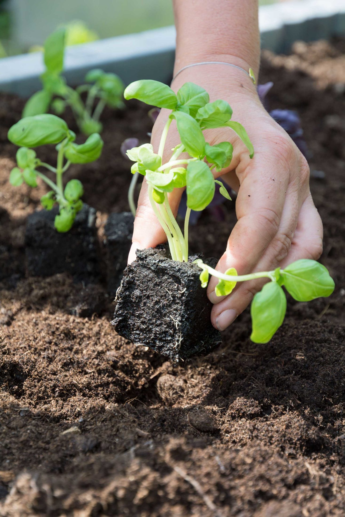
Q1. Now find how far the basil seedling at (203, 194) is from the thin green stalk at (235, 277).
A1. 4.8 cm

Q2. The pale green young leaf at (267, 312) is how far from the camera?
A2. 32.4 cm

Q3. does the thin green stalk at (235, 277) sit further than 50 cm away from the lens
A3. no

Q4. Of the spot at (273, 399) and the silver wire bracelet, which is a longer way from the camera?
A4. the silver wire bracelet

Q5. How far back from the lens is the dark soil block at (165, 307)?
A5. 38.4 cm

Q6. Figure out the depth difference between the spot at (0, 335) and the closer basil seedling at (203, 194)
A6. 7.0 cm

